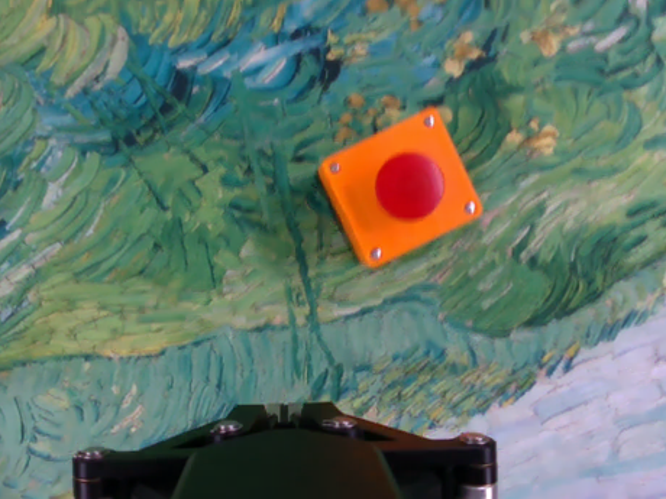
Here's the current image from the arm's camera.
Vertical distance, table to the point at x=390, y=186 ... 8 cm.
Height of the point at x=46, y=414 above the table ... 0 cm.
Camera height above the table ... 46 cm.
